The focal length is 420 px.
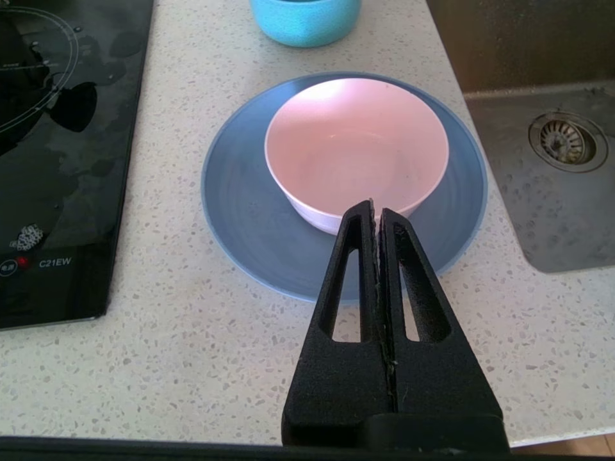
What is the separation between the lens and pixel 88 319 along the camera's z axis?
0.276 metres

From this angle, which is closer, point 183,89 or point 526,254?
point 526,254

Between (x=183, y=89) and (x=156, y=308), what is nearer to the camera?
(x=156, y=308)

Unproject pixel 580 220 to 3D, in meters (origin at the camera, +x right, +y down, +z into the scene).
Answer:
(0.372, -0.014, 0.543)

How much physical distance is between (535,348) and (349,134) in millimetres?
197

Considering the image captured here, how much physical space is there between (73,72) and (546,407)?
18.04 inches

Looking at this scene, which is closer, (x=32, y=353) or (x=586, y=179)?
(x=32, y=353)

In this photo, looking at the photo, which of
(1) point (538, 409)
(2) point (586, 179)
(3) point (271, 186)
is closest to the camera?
(1) point (538, 409)

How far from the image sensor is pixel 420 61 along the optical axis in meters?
0.388

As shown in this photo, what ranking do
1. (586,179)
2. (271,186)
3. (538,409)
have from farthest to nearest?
(586,179) > (271,186) > (538,409)

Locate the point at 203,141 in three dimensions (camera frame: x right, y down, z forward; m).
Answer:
(-0.084, -0.073, 0.346)

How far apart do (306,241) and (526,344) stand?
0.157 meters

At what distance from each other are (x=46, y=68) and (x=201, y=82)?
0.145 m

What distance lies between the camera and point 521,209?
558 mm

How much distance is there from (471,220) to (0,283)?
31.4cm

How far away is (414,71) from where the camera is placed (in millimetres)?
381

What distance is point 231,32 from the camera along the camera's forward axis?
41.5cm

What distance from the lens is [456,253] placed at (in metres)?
0.248

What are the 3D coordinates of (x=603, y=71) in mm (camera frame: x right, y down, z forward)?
(477, -257, 638)

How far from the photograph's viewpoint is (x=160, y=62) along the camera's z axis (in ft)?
1.301

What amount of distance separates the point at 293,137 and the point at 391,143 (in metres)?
0.073

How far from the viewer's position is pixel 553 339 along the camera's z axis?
25.3 cm

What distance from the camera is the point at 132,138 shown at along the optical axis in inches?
13.81
